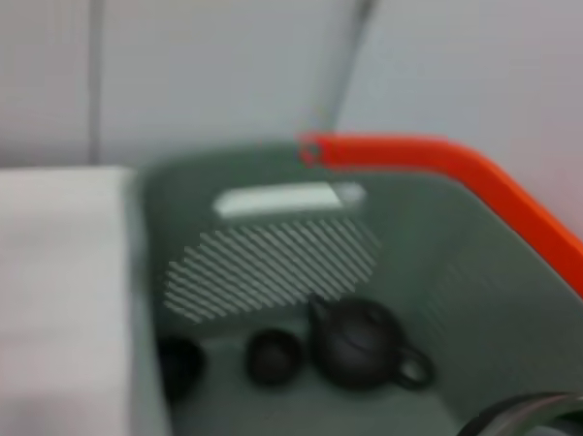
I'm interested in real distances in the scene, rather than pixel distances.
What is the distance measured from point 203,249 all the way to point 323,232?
94 millimetres

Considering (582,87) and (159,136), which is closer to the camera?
(582,87)

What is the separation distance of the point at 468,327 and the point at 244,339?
0.573ft

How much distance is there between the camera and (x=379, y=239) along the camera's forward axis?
0.463 m

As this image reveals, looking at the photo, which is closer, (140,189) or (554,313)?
(140,189)

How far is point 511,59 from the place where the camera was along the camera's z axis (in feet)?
1.475

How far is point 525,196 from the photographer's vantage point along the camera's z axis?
0.386 meters

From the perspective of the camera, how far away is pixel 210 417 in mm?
422

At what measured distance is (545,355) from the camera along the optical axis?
0.375m

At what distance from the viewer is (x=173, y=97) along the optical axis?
62.8 centimetres

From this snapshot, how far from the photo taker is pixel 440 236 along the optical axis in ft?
1.462

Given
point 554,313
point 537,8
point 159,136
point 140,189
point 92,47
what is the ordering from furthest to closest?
point 159,136, point 92,47, point 537,8, point 554,313, point 140,189

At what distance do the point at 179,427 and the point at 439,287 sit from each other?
21.8cm

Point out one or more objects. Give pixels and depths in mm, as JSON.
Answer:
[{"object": "teapot", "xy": [363, 347], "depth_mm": 447}, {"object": "bin", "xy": [273, 273], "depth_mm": 451}]

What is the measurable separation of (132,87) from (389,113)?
0.265 m

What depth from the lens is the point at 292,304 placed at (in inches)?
19.09

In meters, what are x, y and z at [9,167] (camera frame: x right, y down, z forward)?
(-0.293, -0.053, 0.620)

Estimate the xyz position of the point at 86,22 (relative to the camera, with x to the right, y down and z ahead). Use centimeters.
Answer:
(-18.8, -18.0, 54.9)
